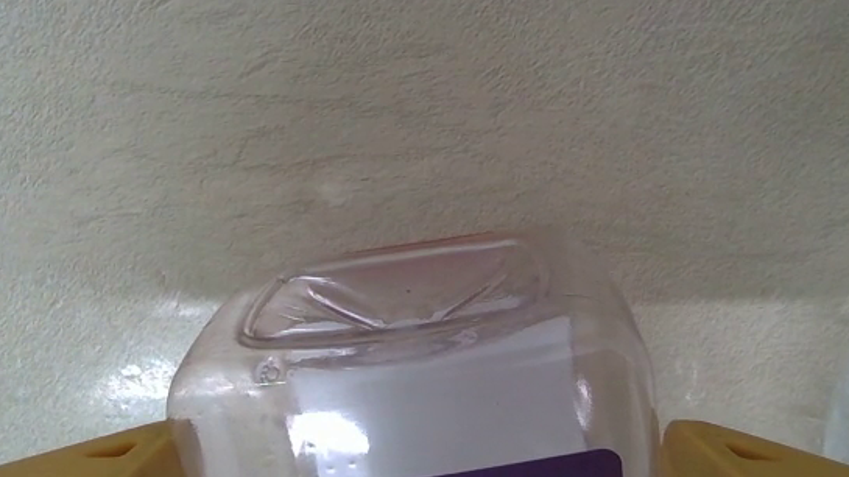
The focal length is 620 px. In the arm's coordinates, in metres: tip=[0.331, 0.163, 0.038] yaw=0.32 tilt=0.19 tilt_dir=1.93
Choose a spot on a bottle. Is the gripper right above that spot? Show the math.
Bottle: at (415, 424)
Spot straight below the gripper: (430, 448)
Gap right in the image ≈ -0.002 m
Gap up in the image ≈ 0.013 m
Image right, in the arm's axes = (cos(yaw), sin(yaw)) = (cos(0.32), sin(0.32)) = (0.949, 0.315)
Image up, in the arm's axes = (-sin(yaw), cos(yaw)) = (-0.315, 0.949)
Move = gap right × image right + gap up × image up = -0.002 × (0.949, 0.315) + 0.013 × (-0.315, 0.949) = (-0.006, 0.012) m
New position = tip + move = (0.331, 0.163) + (-0.006, 0.012) = (0.325, 0.175) m
Distance to move = √((-0.006)² + 0.012²) = 0.013 m
Lined up (within 0.02 m)? 0.013 < 0.02, so yes
